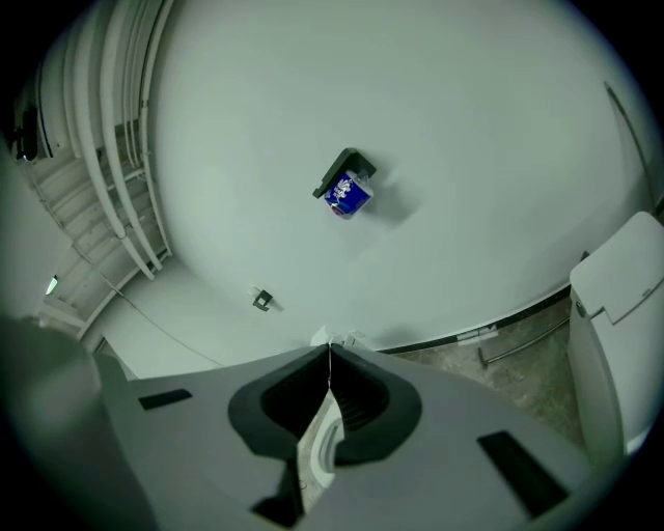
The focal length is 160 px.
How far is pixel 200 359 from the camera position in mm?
1418

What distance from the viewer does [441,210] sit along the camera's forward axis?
0.42 meters

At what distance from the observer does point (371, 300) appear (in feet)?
2.65

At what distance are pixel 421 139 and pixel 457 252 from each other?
15.45 inches

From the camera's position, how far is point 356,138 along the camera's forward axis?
376 mm

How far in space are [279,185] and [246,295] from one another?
122.5 centimetres

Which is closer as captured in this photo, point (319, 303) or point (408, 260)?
point (408, 260)

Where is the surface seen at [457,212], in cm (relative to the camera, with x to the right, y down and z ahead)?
(38.8, -17.1, 39.9)

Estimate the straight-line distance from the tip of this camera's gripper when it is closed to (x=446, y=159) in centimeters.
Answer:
51.9

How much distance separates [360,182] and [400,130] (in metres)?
0.19

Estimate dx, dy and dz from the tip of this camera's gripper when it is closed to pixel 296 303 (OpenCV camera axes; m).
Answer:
(-0.261, 0.217, 1.022)

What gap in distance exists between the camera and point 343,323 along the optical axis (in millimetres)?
1072

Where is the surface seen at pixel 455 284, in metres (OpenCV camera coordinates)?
(0.520, 0.075, 0.559)

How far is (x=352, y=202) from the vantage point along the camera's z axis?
0.39m

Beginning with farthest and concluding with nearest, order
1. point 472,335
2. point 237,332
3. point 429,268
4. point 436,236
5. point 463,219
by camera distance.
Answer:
1. point 237,332
2. point 472,335
3. point 429,268
4. point 436,236
5. point 463,219

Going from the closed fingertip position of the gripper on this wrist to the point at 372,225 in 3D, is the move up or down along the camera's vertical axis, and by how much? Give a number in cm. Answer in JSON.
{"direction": "up", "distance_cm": 20.1}

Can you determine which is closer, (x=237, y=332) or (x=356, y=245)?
(x=356, y=245)

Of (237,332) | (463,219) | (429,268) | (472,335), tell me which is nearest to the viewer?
(463,219)

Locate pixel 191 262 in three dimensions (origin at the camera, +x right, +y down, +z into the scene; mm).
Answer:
(-1765, -50, 1577)

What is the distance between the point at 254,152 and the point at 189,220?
98.1 centimetres

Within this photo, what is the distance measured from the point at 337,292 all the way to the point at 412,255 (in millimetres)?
454

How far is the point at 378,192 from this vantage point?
1.512 feet

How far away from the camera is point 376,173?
425mm

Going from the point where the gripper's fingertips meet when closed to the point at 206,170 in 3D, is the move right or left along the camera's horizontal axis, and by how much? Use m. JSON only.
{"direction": "left", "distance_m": 0.649}

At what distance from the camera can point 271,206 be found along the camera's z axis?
642 mm

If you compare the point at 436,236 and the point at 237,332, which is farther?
the point at 237,332

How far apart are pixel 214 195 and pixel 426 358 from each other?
1.64 meters
